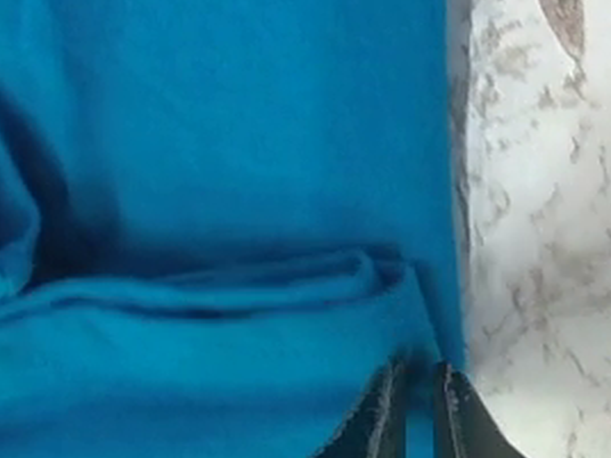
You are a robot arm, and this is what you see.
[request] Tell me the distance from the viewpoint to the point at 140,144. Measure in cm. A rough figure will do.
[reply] approximately 17 centimetres
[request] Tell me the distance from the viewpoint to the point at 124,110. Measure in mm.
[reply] approximately 164 millimetres
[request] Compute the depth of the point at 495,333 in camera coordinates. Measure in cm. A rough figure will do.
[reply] approximately 15 centimetres
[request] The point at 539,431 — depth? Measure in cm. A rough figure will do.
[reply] approximately 15 centimetres
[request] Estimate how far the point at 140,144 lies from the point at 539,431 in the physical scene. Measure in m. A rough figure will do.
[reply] approximately 0.09 metres
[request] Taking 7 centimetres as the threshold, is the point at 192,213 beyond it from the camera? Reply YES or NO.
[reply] YES
